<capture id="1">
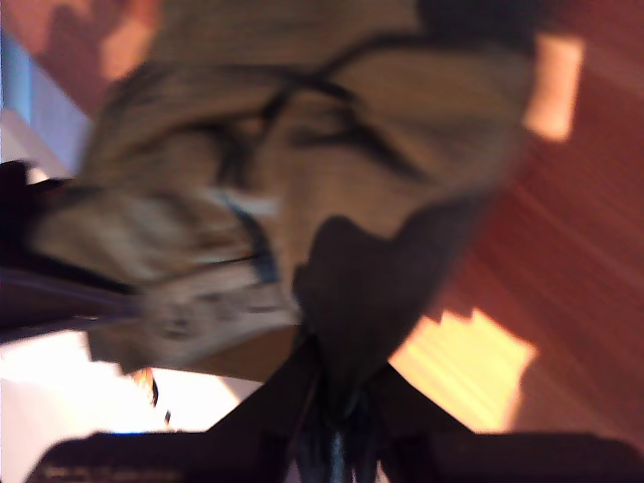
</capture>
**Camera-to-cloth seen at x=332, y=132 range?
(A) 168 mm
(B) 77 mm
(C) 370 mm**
(A)

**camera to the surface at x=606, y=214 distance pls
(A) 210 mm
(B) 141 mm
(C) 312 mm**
(B)

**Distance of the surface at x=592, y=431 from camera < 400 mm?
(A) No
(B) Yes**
(B)

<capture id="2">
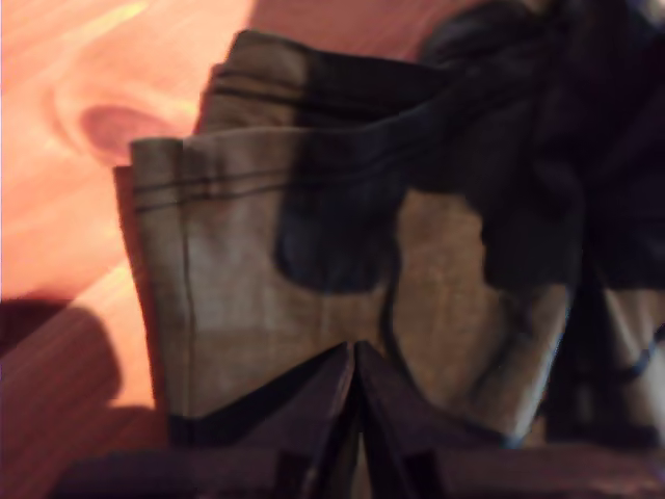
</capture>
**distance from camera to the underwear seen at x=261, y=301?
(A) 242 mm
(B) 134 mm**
(B)

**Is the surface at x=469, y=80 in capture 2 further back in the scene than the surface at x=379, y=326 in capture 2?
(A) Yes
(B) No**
(A)

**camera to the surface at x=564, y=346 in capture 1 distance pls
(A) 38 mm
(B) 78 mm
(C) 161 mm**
(C)

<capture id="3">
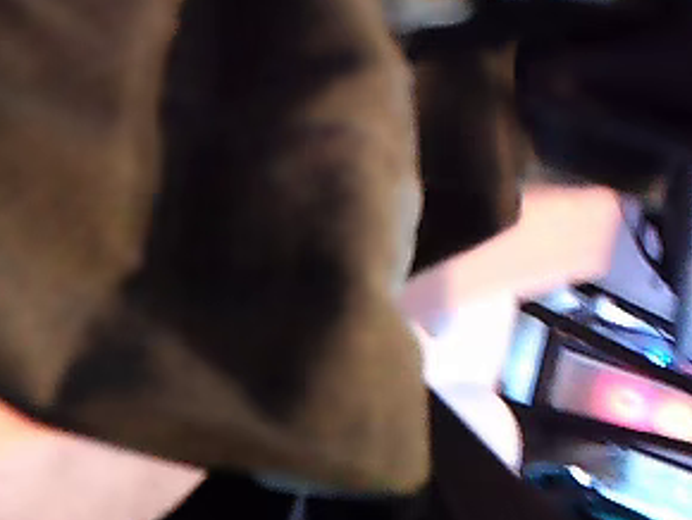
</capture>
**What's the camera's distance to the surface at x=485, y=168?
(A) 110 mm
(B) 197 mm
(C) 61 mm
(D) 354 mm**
(B)

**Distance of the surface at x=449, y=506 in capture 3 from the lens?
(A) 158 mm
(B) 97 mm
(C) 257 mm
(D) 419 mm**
(B)

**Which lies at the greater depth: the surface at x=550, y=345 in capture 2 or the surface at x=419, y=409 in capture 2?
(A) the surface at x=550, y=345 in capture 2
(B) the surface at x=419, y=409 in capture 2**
(A)

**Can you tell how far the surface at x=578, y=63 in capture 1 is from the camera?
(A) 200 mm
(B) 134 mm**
(B)

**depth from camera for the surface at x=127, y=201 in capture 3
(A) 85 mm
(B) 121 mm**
(B)

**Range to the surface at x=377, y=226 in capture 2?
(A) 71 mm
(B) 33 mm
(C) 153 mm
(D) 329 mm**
(C)

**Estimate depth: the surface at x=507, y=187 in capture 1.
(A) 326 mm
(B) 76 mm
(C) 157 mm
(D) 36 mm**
(C)

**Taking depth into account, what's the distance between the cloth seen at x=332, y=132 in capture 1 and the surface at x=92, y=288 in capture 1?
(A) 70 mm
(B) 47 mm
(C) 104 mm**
(C)

